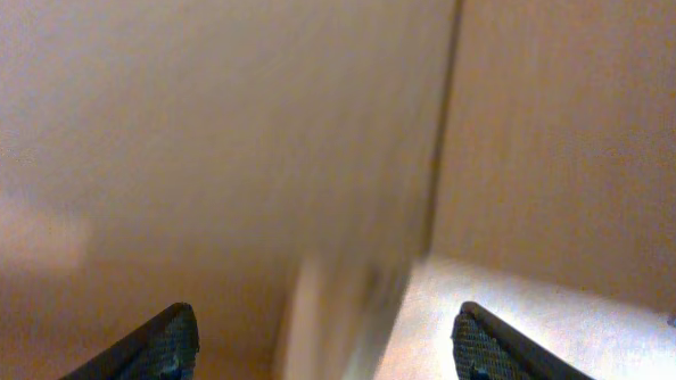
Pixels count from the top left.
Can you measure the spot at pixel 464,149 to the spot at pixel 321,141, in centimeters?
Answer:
About 5.8 cm apart.
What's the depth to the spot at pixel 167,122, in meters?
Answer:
0.138 m.
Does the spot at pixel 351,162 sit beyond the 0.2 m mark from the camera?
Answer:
no
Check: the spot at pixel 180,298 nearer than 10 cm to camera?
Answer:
no
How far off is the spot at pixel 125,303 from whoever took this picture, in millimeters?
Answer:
It's 176 mm away.
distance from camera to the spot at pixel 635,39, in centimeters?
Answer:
Roughly 13.5 cm from the viewpoint.
